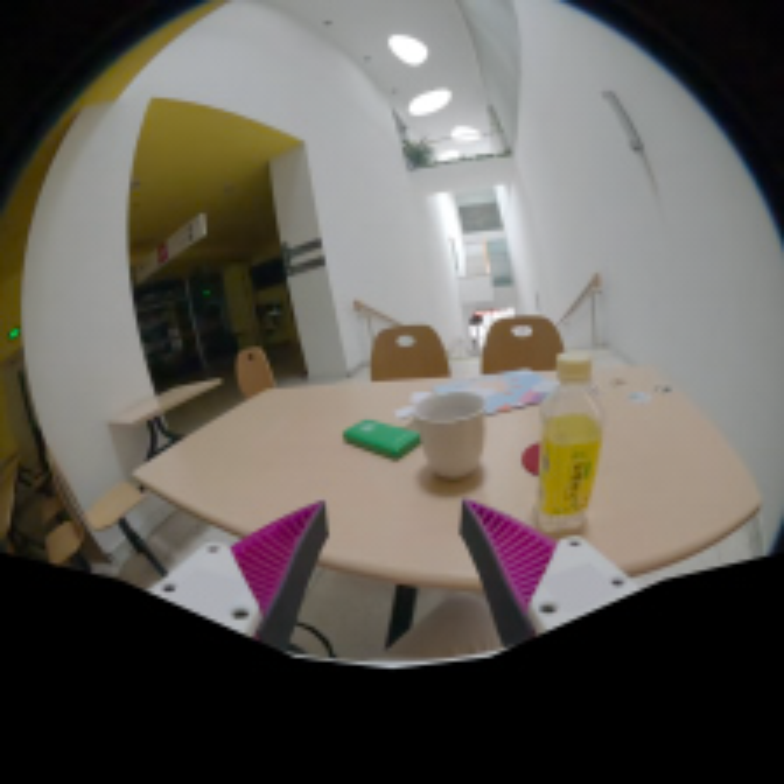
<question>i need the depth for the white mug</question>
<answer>0.324 m</answer>
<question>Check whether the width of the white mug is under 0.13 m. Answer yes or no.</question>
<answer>Yes</answer>
